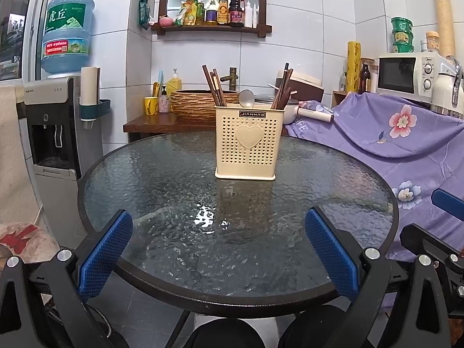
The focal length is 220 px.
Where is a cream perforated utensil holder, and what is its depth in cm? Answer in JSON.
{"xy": [247, 134], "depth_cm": 43.5}
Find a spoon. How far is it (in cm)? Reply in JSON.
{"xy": [246, 95], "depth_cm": 44.8}
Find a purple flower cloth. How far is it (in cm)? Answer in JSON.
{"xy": [390, 145], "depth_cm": 71.3}
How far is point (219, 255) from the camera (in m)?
0.253
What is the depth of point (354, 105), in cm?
107.5
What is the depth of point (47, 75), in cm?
76.9
